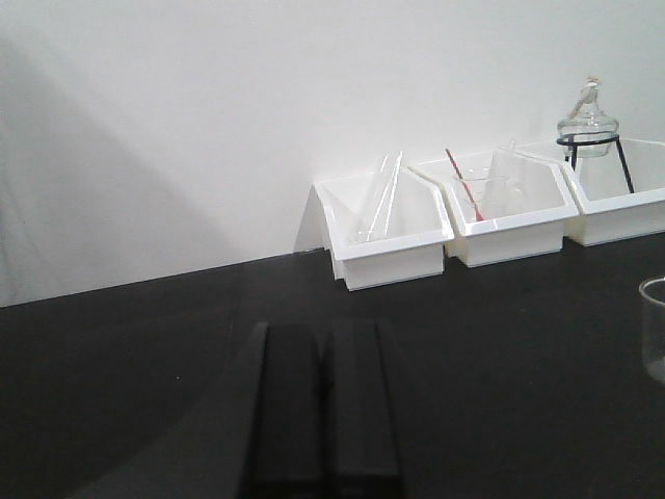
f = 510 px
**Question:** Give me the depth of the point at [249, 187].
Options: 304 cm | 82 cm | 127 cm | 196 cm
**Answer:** 82 cm

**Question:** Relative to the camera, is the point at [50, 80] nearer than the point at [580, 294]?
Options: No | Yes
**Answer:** No

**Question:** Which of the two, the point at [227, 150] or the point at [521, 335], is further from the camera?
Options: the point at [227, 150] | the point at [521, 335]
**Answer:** the point at [227, 150]

